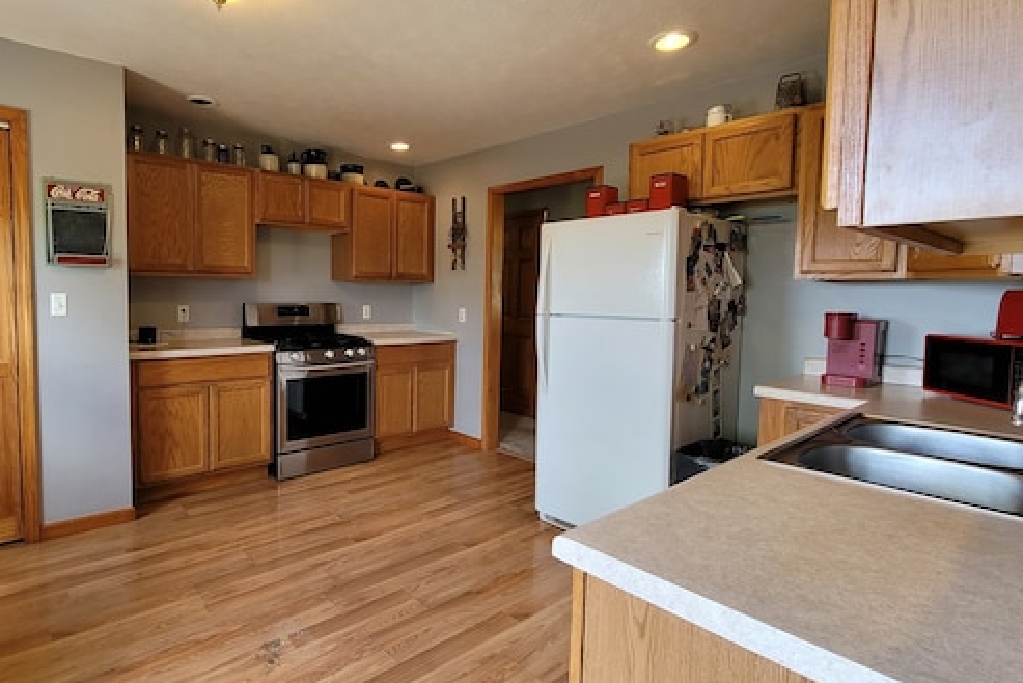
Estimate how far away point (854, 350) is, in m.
2.48
